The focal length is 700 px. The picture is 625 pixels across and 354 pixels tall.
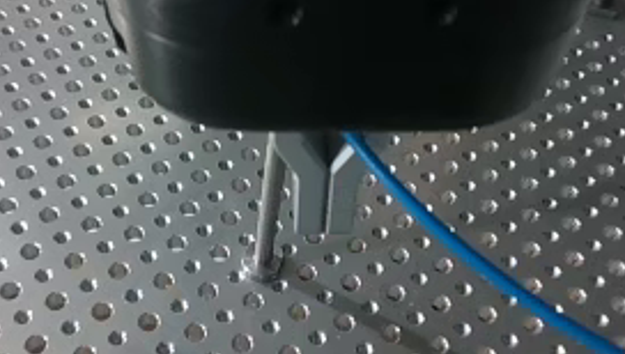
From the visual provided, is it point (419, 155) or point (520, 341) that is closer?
point (520, 341)

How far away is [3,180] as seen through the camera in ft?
1.055

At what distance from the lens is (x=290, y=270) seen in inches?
12.27

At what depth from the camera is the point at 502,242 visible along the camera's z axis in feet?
1.101

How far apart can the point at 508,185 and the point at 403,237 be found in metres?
0.068

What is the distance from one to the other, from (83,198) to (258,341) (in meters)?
0.108

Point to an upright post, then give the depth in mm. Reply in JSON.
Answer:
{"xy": [272, 205], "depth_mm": 275}

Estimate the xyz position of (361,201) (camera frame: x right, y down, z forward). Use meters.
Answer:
(0.024, 0.012, 0.340)

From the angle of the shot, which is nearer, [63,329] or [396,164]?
[63,329]

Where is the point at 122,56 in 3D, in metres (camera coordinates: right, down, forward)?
(-0.105, -0.067, 0.381)

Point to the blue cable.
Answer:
(511,293)

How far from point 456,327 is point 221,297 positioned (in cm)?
10.2

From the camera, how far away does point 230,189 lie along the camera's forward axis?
1.098 feet

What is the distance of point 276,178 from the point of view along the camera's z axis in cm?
26.0

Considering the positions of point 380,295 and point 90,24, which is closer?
point 380,295

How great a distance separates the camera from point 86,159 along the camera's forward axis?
1.099 feet

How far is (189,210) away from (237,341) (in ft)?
0.233

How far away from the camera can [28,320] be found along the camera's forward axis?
0.281 metres

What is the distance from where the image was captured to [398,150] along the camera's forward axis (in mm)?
363
